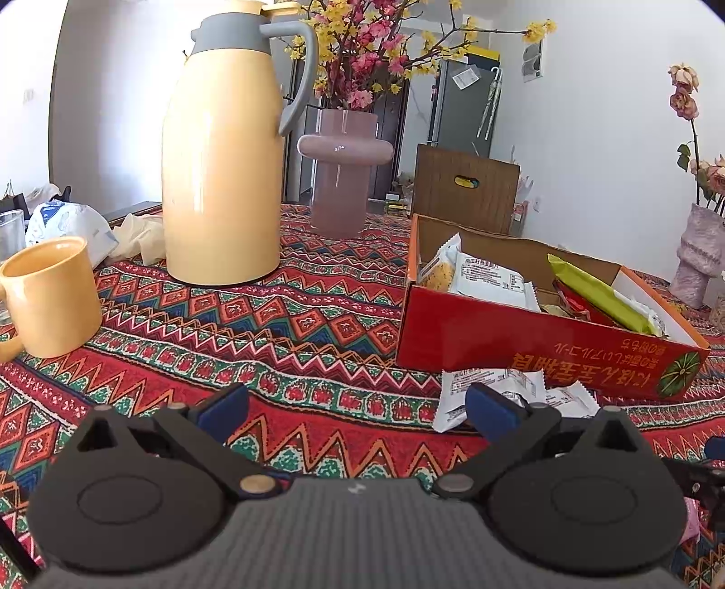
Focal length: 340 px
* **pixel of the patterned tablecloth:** 272,326
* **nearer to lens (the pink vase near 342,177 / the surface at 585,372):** surface at 585,372
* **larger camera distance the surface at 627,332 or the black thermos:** not in frame
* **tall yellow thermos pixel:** 222,154
